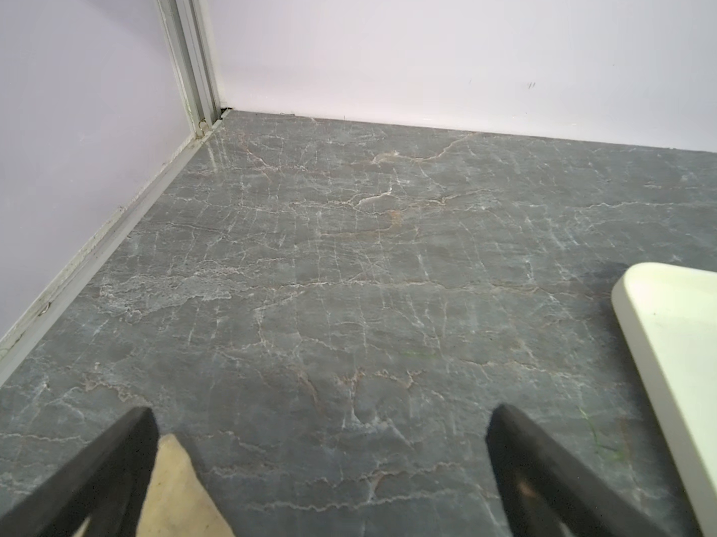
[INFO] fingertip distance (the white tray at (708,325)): 265mm.
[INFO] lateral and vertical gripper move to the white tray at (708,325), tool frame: 241mm to the right; 52mm down.
